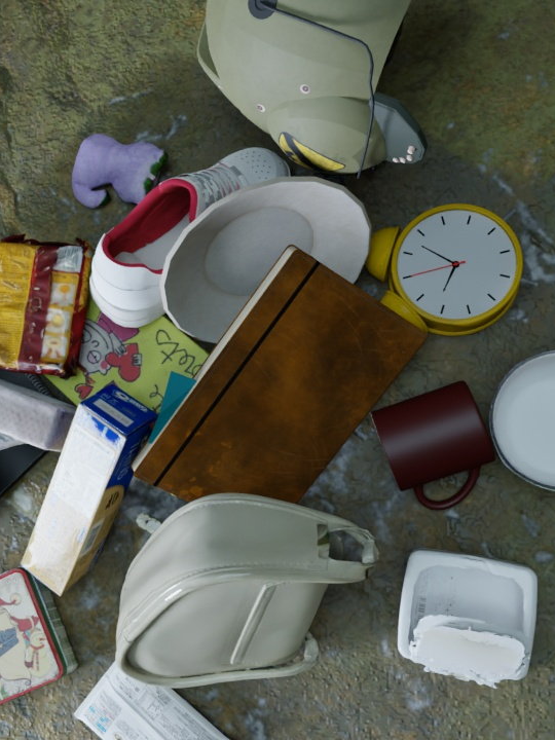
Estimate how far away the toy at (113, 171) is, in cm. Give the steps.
Edge pixels: (72, 171), (160, 170)
True span ≈ 9.0 cm
Apparent span = √((160 - 72)² + (171 - 170)²) = 88 px
Focal length ≈ 940 px
Distance = focal length × true span / apparent span = 940 × 9.0 / 88 = 96.1 cm
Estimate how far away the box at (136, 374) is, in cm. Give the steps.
Edge pixels: (87, 306), (200, 370)
True span ≈ 12.3 cm
Apparent span = √((200 - 87)² + (370 - 306)²) = 130 px
Distance = focal length × true span / apparent span = 940 × 12.3 / 130 = 88.9 cm
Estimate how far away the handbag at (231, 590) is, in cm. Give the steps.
Edge pixels: (124, 576), (365, 576)
True span ≈ 20.2 cm
Apparent span = 365 - 124 = 241 px
Distance = focal length × true span / apparent span = 940 × 20.2 / 241 = 78.8 cm
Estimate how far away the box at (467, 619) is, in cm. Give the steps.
Edge pixels: (398, 618), (535, 618)
True span ≈ 11.0 cm
Apparent span = 535 - 398 = 137 px
Distance = focal length × true span / apparent span = 940 × 11.0 / 137 = 75.5 cm
